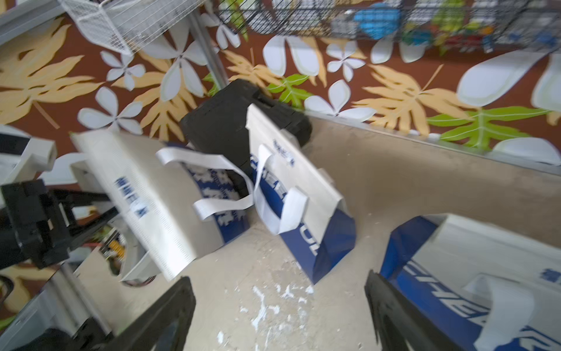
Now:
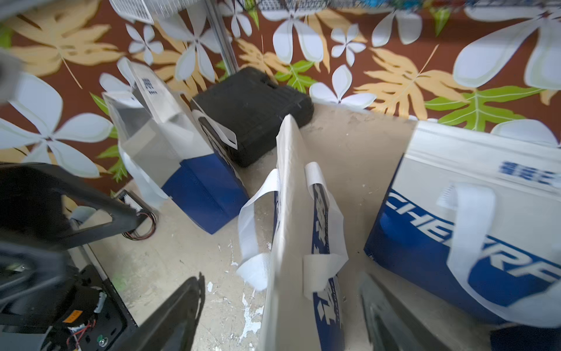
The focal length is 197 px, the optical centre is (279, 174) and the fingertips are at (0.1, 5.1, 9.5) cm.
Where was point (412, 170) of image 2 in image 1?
[437, 257]
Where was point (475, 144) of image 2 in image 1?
[511, 247]
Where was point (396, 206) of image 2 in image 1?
[415, 273]
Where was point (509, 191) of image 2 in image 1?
[550, 296]
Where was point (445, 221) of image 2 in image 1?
[472, 303]
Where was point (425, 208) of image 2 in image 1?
[449, 287]
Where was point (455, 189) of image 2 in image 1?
[486, 281]
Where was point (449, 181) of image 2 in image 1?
[479, 272]
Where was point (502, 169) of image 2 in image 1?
[544, 275]
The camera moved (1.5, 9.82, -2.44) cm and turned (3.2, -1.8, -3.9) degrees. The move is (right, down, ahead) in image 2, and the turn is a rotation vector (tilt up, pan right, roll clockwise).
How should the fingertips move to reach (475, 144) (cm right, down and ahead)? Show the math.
Same point in image 1: (511, 247)
Lens distortion: small
With the camera's turn undone = (511, 247) rotated by (-3.2, 1.8, 3.9) degrees = (526, 280)
Disparity in y = 280 - 144 = 136 px
Pixels from centre = 280 - 174 = 106 px
Depth = (focal length * move down - pixels from centre * move ahead) / disparity = (197 * 9.82 - 106 * (-2.44)) / 136 = (1934.54 - (-258.64)) / 136 = 2193.18 / 136 = 16.1 cm
Right of the camera: about 16.1 cm
Down from the camera: about -2.3 cm
From the fingertips = (right, down, depth) - fingertips = (16.1, -2.3, 16.1) - (0.1, 5.1, 9.5) = (16.0, -7.4, 6.6) cm
If I closed now, would that point be between the fingertips? no
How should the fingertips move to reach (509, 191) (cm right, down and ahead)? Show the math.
Same point in image 1: (550, 296)
Lens distortion: small
With the camera's turn undone = (550, 296) rotated by (-3.2, 1.8, 3.9) degrees = (570, 338)
Disparity in y = 338 - 191 = 147 px
Pixels from centre = 338 - 174 = 164 px
Depth = (focal length * move down - pixels from centre * move ahead) / disparity = (197 * 9.82 - 164 * (-2.44)) / 147 = (1934.54 - (-400.16)) / 147 = 2334.7 / 147 = 15.9 cm
Right of the camera: about 18.6 cm
Down from the camera: about 1.2 cm
From the fingertips = (right, down, depth) - fingertips = (18.6, 1.2, 15.9) - (0.1, 5.1, 9.5) = (18.5, -3.9, 6.4) cm
If I closed now, would that point be between the fingertips? no
